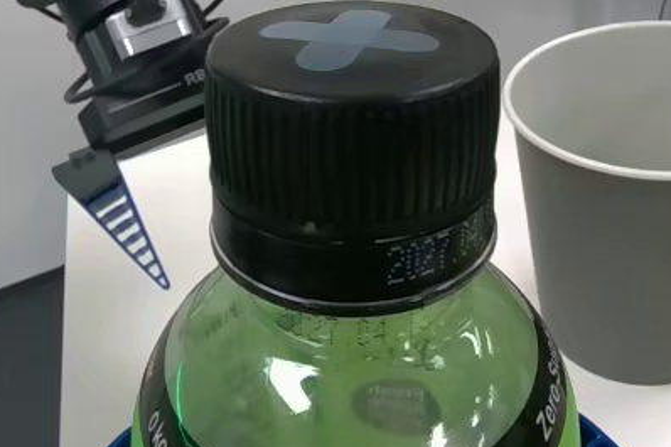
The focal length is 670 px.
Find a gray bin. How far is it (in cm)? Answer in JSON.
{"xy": [653, 220], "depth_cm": 40.7}
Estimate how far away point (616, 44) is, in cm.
53.9
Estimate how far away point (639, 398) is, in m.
0.522
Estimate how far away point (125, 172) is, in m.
0.925
